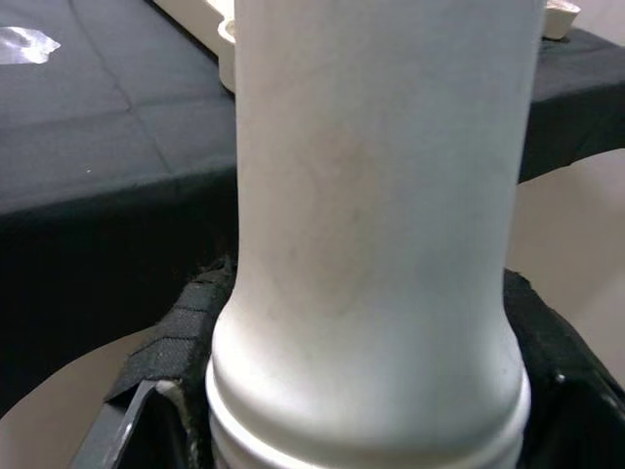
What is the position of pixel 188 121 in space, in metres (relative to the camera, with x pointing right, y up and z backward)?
(-0.066, 0.059, -0.207)

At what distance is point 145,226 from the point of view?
17.9 cm

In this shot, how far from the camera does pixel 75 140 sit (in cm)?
18.2

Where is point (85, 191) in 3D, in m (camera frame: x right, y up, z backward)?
(-0.095, 0.018, -0.162)

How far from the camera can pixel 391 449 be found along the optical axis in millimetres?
53

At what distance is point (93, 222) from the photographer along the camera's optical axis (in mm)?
166

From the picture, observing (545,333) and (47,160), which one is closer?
(545,333)

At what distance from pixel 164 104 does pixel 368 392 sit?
20.5 centimetres

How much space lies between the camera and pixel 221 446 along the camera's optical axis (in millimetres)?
59

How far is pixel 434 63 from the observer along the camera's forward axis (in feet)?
0.175

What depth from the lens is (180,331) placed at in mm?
65

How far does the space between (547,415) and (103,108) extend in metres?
0.223

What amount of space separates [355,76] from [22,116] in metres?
0.199

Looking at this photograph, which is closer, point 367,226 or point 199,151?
point 367,226

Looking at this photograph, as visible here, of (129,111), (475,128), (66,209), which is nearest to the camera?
(475,128)

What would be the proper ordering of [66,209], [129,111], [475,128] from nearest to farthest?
[475,128] → [66,209] → [129,111]

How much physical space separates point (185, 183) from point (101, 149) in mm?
42

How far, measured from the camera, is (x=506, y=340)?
0.063m

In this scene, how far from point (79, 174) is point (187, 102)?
0.076 meters

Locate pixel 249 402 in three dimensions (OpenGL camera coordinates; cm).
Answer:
(-0.9, -2.4, -5.7)

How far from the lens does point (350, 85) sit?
0.056m

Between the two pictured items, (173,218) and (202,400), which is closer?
(202,400)

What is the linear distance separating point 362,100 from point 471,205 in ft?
0.075
